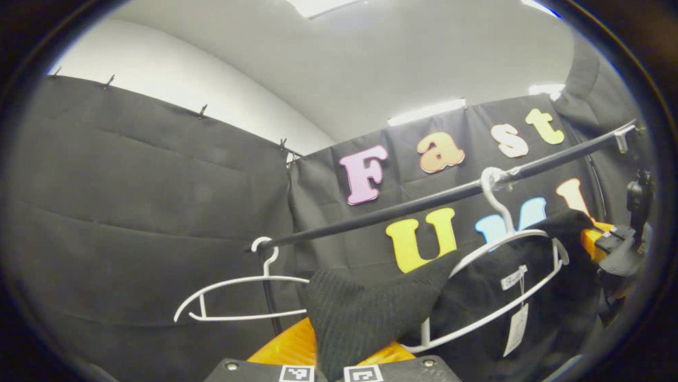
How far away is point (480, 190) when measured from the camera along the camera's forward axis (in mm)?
245

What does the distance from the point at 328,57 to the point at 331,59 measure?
5.0cm

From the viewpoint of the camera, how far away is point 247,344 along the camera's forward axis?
0.65 meters

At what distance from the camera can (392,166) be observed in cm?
119.6

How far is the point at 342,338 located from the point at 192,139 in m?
1.24

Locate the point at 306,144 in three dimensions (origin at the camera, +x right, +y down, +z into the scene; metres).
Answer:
(-0.371, -0.624, 2.483)

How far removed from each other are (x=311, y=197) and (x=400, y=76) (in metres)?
2.08

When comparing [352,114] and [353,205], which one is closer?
[353,205]

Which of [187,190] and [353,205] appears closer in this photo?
[187,190]

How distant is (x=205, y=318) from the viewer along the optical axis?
0.30m

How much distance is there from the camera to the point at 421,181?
3.537 ft

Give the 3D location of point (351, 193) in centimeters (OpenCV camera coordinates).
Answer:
(7.3, 1.5, 122.5)

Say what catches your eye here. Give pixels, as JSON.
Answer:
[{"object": "black sweater", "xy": [371, 314]}]

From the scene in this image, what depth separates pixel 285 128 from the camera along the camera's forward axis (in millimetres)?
2249

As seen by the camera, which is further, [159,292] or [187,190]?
[187,190]

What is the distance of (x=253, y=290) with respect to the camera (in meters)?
0.84

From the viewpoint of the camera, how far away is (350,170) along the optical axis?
1.30 m

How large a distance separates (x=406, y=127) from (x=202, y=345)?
1655 millimetres
